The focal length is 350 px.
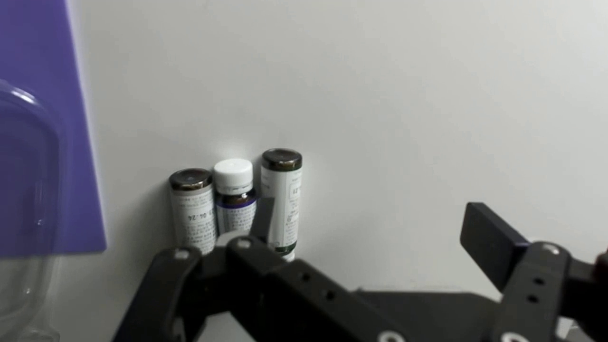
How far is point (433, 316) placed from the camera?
3.43 inches

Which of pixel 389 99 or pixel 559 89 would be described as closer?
pixel 389 99

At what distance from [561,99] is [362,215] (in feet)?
0.52

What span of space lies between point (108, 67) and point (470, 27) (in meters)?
0.20

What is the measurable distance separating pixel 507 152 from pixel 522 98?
3.8cm

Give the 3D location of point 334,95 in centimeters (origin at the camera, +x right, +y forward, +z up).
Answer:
(1.7, 20.5, 4.6)

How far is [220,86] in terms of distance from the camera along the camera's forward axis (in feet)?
0.62

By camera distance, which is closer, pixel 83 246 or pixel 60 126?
pixel 60 126

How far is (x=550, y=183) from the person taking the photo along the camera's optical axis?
26.8 centimetres

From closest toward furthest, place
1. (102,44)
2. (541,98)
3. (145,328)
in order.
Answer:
(145,328)
(102,44)
(541,98)

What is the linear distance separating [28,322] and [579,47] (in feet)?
1.30

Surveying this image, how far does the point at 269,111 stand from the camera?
0.658 ft

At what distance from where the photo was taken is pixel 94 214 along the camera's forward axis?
0.20 meters

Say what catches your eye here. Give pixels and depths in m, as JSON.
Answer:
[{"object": "trio", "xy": [285, 204], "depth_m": 0.202}]

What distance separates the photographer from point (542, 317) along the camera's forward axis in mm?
77

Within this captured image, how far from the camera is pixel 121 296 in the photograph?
0.23 meters

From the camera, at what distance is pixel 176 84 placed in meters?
0.18

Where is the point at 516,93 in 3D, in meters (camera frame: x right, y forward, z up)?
(0.140, 0.232, 0.053)
